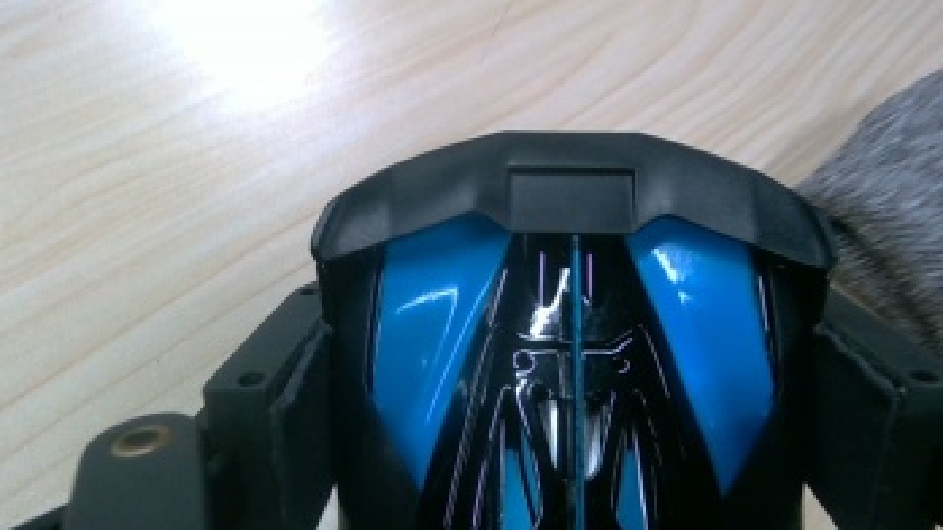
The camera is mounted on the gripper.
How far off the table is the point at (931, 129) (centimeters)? Approx. 2.9 centimetres
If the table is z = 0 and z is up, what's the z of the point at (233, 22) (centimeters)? Approx. 0.0 centimetres
